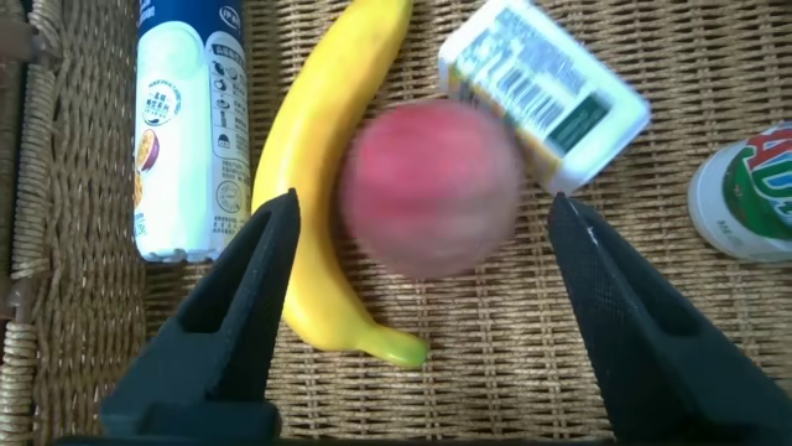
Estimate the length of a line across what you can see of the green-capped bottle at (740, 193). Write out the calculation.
Actual size ≈ 4.8 cm
Opposite edges: (740, 141), (740, 258)
Size in pixels = 258 - 141 = 117 px
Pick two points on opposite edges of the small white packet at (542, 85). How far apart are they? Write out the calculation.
Actual size ≈ 4.1 cm
Opposite edges: (508, 121), (581, 46)
Size in pixels = √((581 - 508)² + (121 - 46)²) = 105 px
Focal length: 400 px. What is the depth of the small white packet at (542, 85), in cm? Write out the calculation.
Depth = focal length · actual size / size in pixels = 400 · 4.1 / 105 = 15.6 cm
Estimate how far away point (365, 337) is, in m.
0.178
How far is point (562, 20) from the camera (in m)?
0.204
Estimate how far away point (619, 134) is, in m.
0.151
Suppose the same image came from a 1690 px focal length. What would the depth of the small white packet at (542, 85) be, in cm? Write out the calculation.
Depth = focal length · actual size / size in pixels = 1690 · 4.1 / 105 = 66.0 cm
